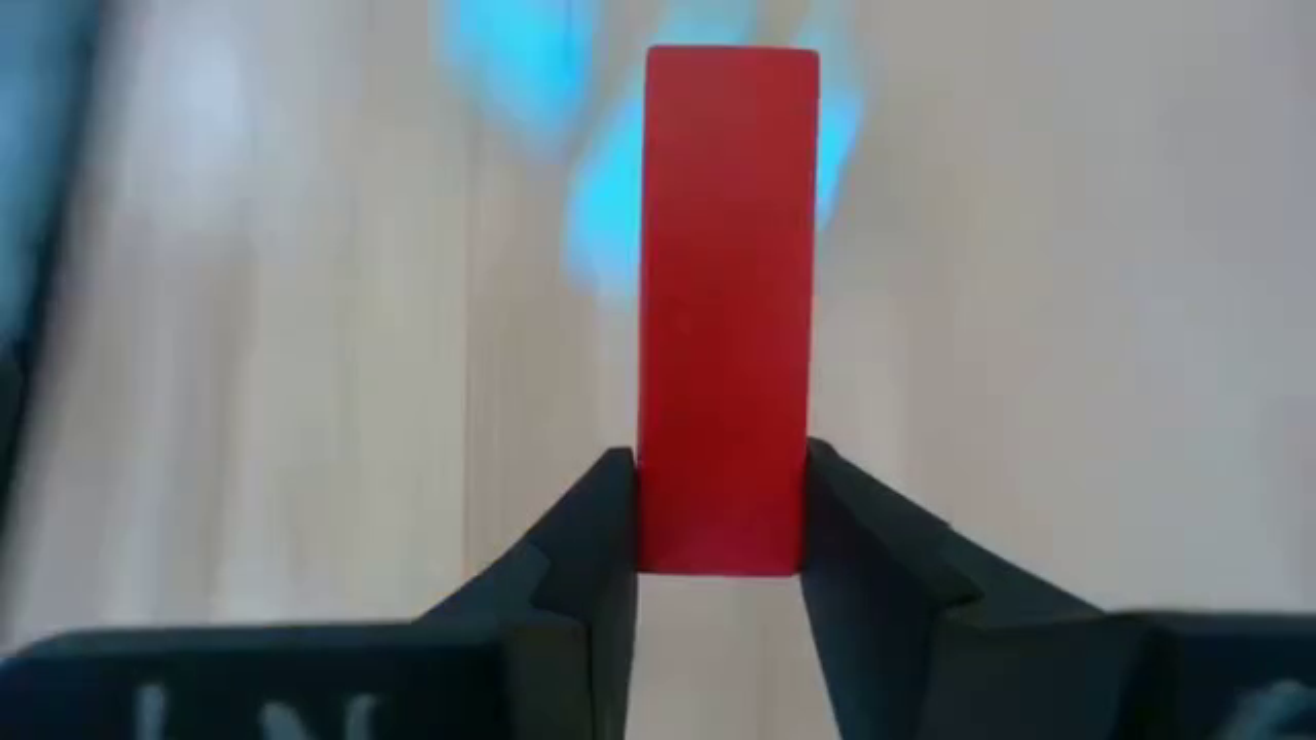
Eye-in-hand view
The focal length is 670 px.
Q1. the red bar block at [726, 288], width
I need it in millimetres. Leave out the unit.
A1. 25

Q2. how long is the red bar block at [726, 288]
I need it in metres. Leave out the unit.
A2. 0.074

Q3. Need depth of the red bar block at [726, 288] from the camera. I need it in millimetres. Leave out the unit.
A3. 95

